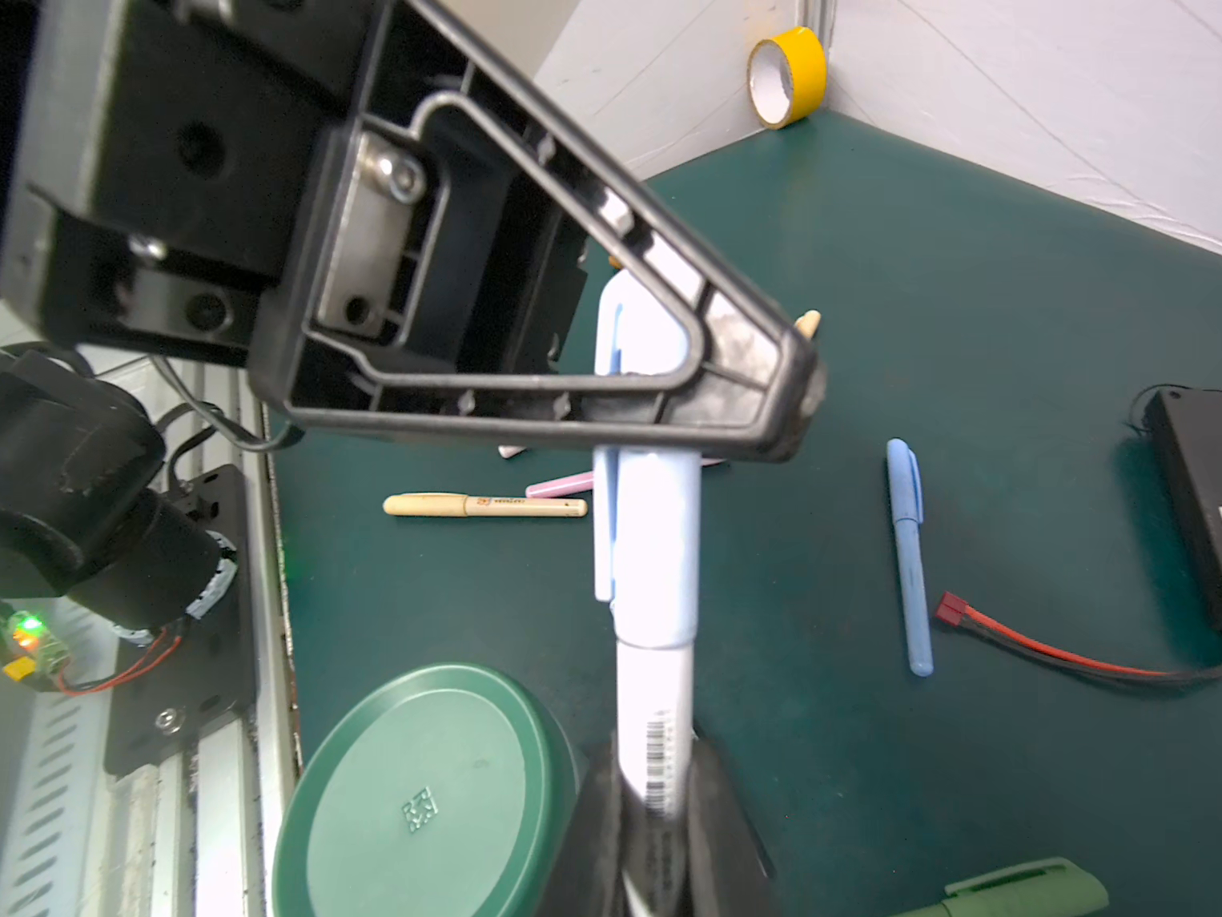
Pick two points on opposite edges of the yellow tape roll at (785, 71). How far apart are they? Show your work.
True size: about 9.4 cm
Opposite edges: (749, 92), (825, 63)
Size in the image = sqrt((825 - 749)^2 + (92 - 63)^2) = 81 px
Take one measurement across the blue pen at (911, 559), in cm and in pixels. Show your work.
True size: about 13.5 cm
Opposite edges: (900, 440), (923, 676)
Size in the image = sqrt((923 - 900)^2 + (676 - 440)^2) = 237 px
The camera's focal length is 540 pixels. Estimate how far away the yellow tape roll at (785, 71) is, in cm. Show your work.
Depth = focal length * true size / size in the image = 540 * 9.4 / 81 = 62.7 cm
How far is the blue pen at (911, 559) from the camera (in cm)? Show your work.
Depth = focal length * true size / size in the image = 540 * 13.5 / 237 = 30.8 cm
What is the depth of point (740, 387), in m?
0.07
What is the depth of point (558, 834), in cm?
15.0
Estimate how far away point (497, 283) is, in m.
0.10
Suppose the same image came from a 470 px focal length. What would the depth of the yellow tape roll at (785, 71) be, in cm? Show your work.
Depth = focal length * true size / size in the image = 470 * 9.4 / 81 = 54.5 cm
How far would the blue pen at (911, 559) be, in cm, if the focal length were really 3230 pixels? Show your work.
Depth = focal length * true size / size in the image = 3230 * 13.5 / 237 = 184.0 cm
